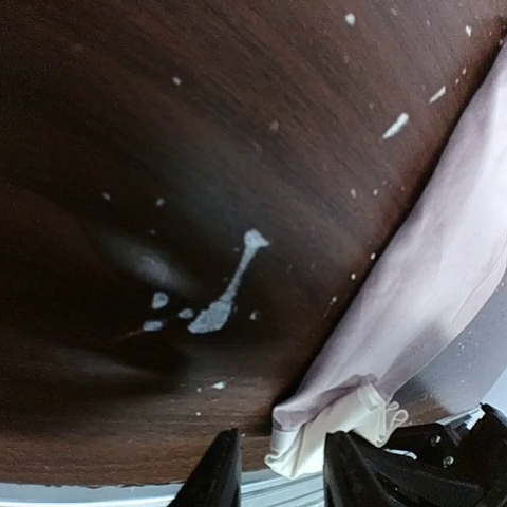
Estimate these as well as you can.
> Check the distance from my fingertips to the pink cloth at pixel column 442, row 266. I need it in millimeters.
approx. 97mm
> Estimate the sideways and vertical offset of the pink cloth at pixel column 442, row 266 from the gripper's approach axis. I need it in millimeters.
right: 66mm and up: 26mm
